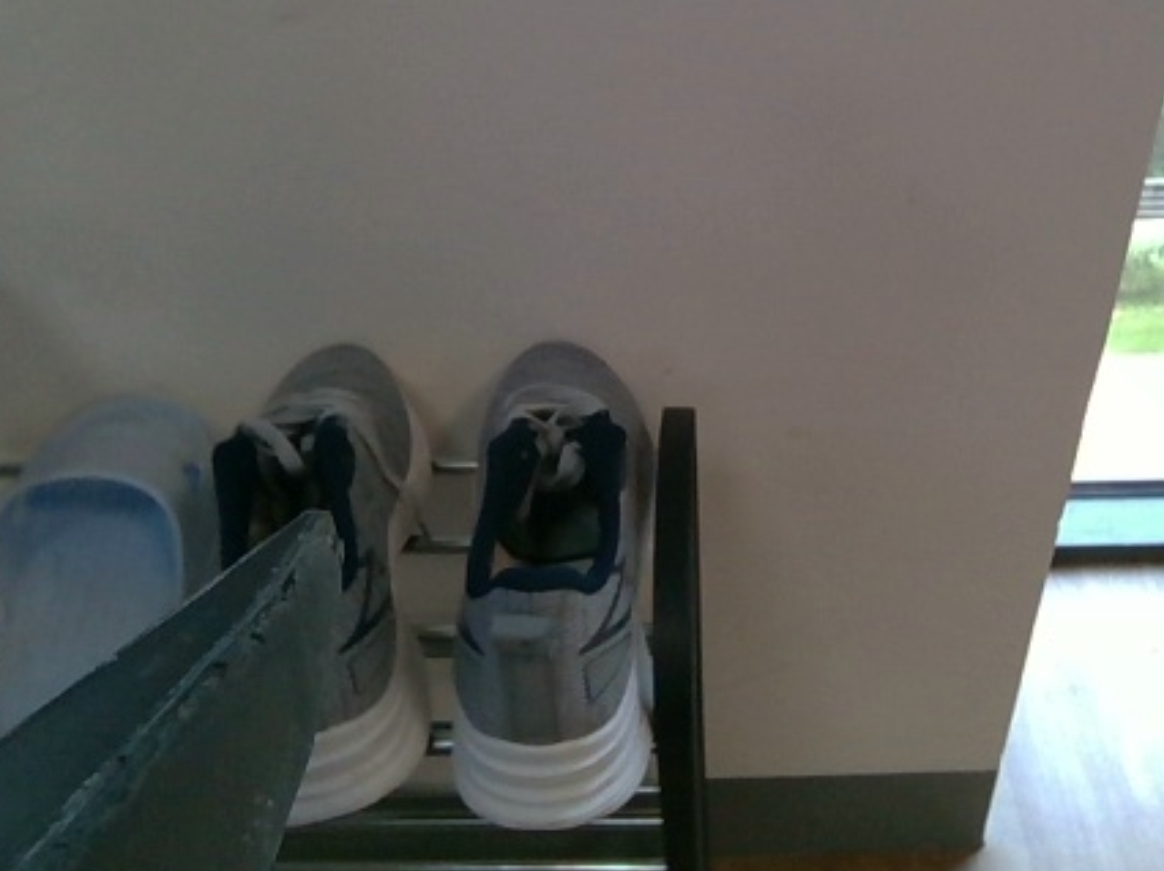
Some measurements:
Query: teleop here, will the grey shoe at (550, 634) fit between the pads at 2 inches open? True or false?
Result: False.
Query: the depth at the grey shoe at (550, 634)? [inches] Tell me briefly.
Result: Close to 18.1 inches.
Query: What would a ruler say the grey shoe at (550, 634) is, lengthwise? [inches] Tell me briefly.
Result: About 9.2 inches.
